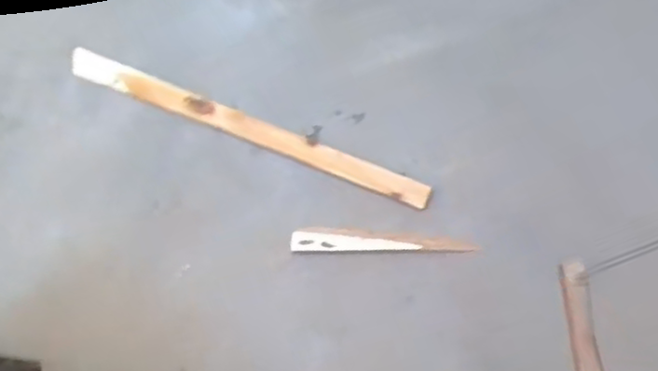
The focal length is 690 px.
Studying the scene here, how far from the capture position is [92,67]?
1.437 m

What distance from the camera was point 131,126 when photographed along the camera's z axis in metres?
1.405

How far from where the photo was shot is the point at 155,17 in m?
1.479

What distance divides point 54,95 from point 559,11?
106.7 cm

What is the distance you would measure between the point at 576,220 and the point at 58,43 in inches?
43.73

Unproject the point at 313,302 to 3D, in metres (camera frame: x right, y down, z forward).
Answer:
(-0.029, 0.217, 1.289)

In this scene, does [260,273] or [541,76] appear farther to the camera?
[541,76]

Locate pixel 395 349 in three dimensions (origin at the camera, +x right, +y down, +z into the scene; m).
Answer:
(0.120, 0.295, 1.252)

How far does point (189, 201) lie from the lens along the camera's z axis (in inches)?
53.25

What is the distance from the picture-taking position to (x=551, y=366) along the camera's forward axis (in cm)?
125.6

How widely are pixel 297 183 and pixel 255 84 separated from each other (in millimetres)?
238

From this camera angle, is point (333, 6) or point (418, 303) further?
point (333, 6)

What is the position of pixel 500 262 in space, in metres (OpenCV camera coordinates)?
(0.326, 0.146, 1.317)

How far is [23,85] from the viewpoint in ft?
4.653

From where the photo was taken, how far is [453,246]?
131.0 cm

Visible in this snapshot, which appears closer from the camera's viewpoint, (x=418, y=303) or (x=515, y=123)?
(x=418, y=303)

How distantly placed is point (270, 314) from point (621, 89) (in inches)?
33.98

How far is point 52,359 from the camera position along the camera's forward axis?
1264 millimetres

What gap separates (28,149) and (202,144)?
35.9 centimetres

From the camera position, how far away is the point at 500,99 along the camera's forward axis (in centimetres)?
143.4

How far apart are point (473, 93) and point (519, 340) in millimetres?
502
